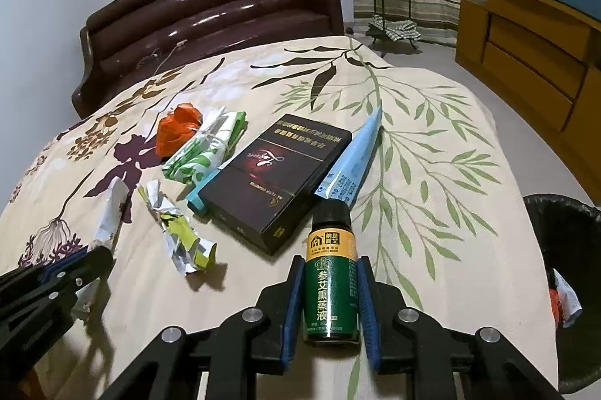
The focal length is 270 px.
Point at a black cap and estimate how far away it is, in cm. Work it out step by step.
Pixel: (330, 211)
Edge pixels: (313, 213), (350, 214)
Size in the image = sqrt((350 - 313)^2 + (214 - 213)^2) = 37 px
Real size: about 1.8 cm
Depth = focal length * real size / size in the image = 270 * 1.8 / 37 = 13.1 cm
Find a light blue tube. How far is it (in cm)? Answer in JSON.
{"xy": [342, 182], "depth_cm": 15.1}
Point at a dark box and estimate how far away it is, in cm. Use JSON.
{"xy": [262, 193], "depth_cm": 13.9}
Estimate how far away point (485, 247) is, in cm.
12.4
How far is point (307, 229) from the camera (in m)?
0.149
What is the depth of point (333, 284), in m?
0.104
